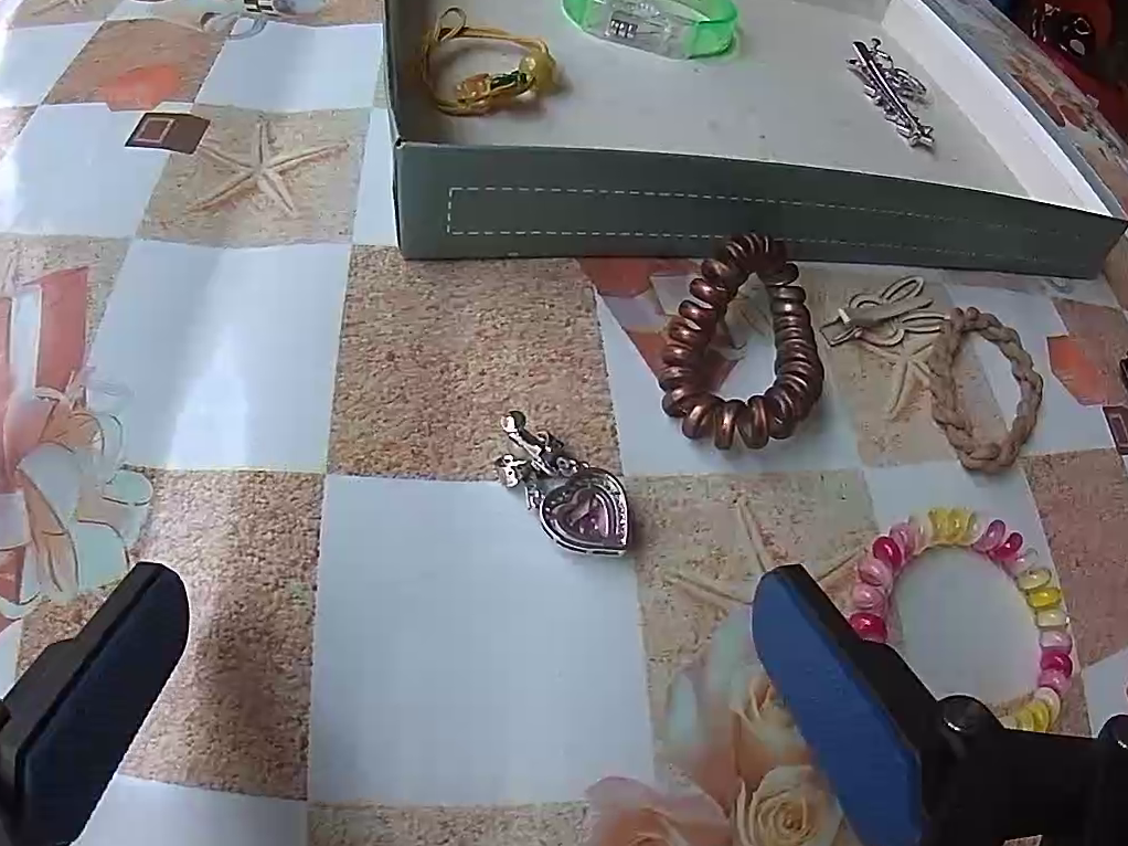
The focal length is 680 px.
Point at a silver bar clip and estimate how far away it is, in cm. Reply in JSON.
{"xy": [891, 92], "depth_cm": 23.9}
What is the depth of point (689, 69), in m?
0.239
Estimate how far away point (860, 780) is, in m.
0.065
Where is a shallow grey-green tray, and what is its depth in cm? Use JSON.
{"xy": [751, 221], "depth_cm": 17.0}
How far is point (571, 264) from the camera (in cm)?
17.8
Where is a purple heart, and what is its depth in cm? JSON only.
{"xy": [582, 508], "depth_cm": 13.4}
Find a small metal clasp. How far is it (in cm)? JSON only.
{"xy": [883, 315], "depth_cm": 17.5}
